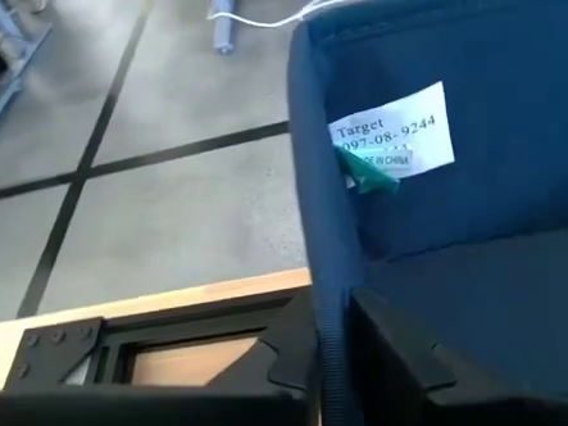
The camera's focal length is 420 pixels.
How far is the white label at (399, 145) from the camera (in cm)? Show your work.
True span ~ 3.8 cm
Endpoints: (384, 105), (411, 176)
Span in the image = sqrt((411 - 384)**2 + (176 - 105)**2) = 76 px
Distance = focal length * true span / span in the image = 420 * 3.8 / 76 = 21.0 cm
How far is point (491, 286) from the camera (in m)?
0.222
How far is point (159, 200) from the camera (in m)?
1.521
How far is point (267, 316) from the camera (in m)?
0.266
